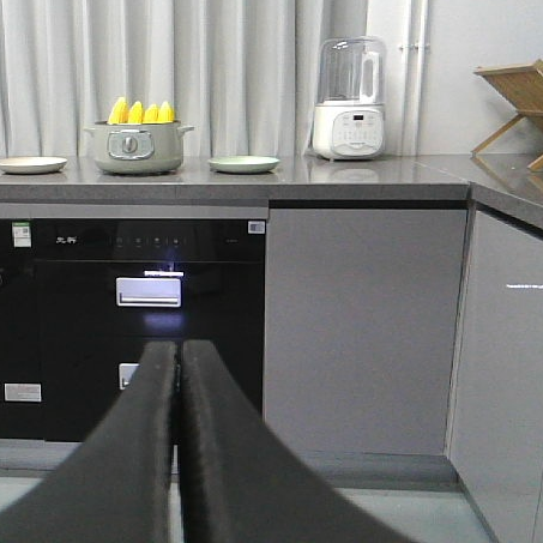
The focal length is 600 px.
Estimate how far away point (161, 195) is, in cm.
142.7
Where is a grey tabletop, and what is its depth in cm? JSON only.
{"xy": [373, 188], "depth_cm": 138.7}
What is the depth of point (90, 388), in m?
1.574
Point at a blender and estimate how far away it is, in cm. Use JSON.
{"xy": [348, 101], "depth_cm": 179.4}
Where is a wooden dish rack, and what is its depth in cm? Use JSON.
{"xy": [523, 112], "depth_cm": 180.2}
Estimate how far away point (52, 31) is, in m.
1.945
